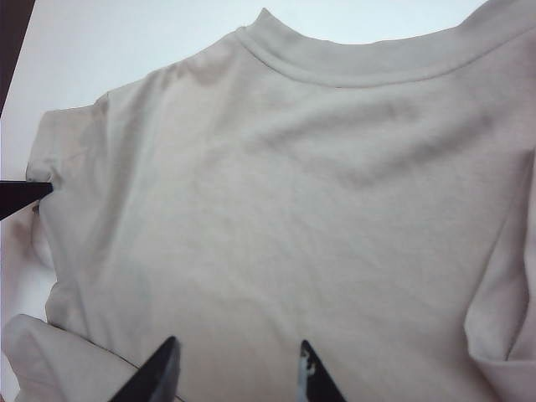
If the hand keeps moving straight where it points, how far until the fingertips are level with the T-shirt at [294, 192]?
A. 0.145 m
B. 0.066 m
A

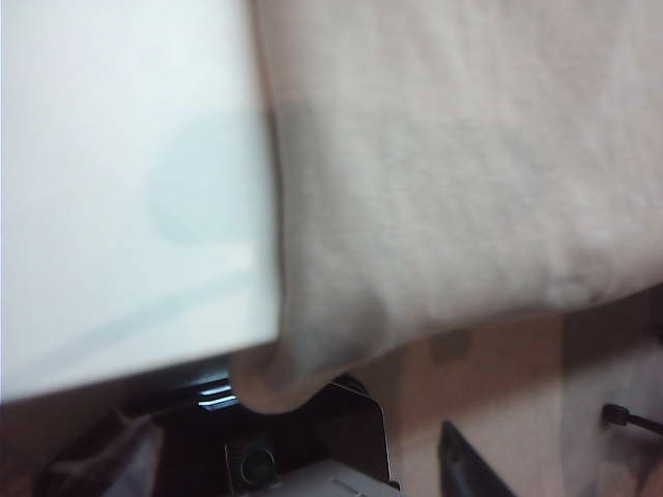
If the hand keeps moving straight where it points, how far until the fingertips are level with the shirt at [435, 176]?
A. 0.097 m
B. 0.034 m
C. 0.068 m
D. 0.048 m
D

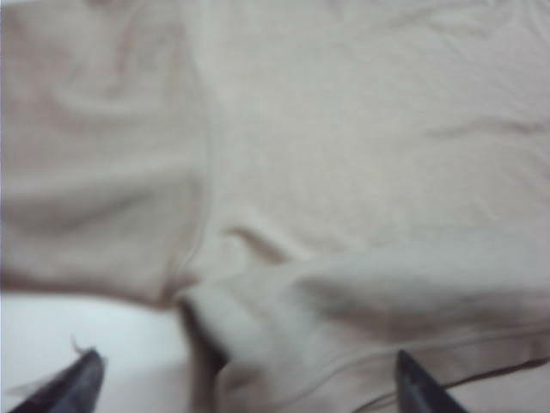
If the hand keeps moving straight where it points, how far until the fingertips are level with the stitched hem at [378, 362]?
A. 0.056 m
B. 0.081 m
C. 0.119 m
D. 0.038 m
A

